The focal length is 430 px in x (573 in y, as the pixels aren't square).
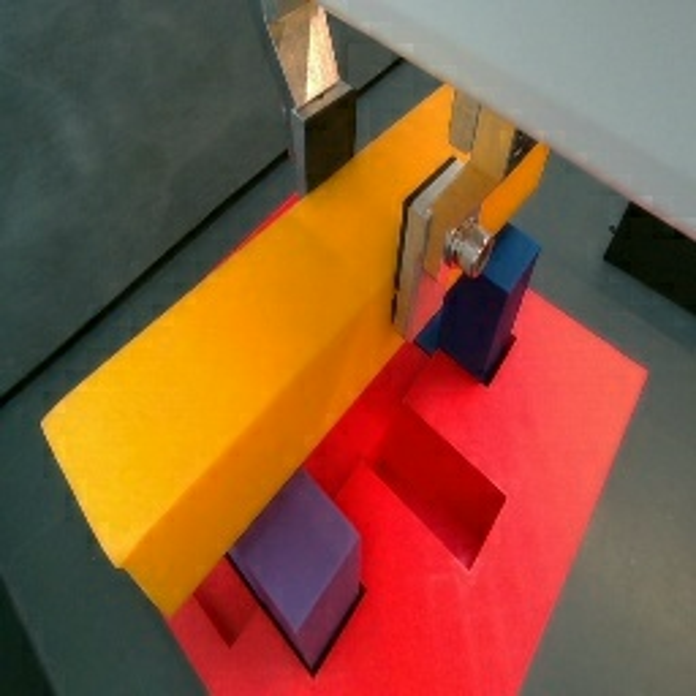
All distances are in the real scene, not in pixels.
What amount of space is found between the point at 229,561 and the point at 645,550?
22.8cm

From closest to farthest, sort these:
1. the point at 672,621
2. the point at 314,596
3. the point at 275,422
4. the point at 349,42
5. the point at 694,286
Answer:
the point at 275,422 < the point at 314,596 < the point at 672,621 < the point at 694,286 < the point at 349,42

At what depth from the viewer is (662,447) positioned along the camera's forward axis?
26.7 centimetres

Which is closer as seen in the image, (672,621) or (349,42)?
(672,621)

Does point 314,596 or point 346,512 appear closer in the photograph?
point 314,596

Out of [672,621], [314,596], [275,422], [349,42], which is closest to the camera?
[275,422]

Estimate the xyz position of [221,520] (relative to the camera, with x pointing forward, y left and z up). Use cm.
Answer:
(10.8, 3.0, -3.2)

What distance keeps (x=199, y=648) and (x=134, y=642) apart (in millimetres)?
76

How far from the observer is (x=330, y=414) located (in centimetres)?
13.0

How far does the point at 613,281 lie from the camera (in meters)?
0.330

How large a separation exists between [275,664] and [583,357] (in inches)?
7.70

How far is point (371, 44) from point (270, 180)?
0.174m

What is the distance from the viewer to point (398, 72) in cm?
48.2

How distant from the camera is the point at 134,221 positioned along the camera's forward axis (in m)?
0.334

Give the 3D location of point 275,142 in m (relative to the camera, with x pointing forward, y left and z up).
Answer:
(0.399, 0.060, 0.147)

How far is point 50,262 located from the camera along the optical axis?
0.304m

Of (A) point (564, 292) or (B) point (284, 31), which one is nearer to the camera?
(B) point (284, 31)

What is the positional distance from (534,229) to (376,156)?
0.858ft

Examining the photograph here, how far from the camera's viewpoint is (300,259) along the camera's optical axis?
0.408ft

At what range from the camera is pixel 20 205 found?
294 millimetres

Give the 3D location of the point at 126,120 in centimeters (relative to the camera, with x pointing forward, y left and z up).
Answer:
(33.0, 16.7, 13.5)

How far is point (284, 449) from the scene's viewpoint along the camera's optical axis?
11.7 centimetres

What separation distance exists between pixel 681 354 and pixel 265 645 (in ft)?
1.021
